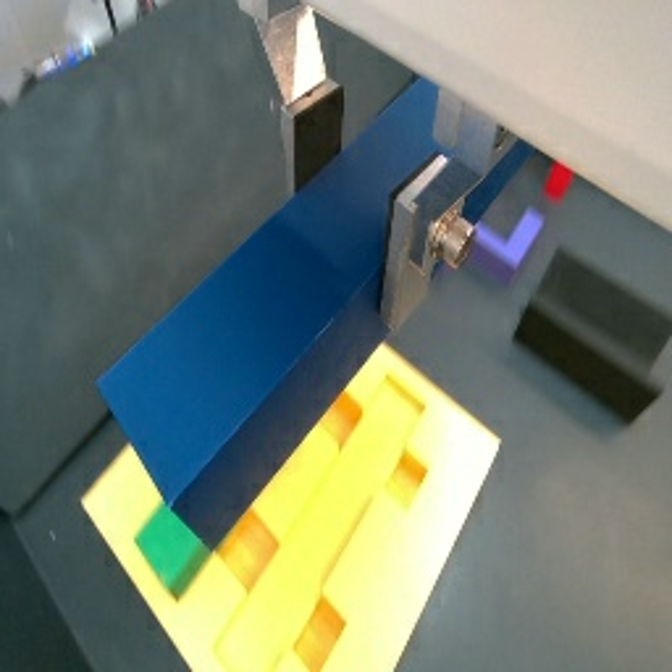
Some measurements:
nearer to lens (pixel (140, 282) / pixel (539, 182)): pixel (140, 282)
estimated 3D distance, pixel (662, 476) to the yellow board at pixel (452, 442) (centimeters): 20.4
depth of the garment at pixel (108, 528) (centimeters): Garment not found
distance camera to pixel (66, 476) (centimeters): 37.5
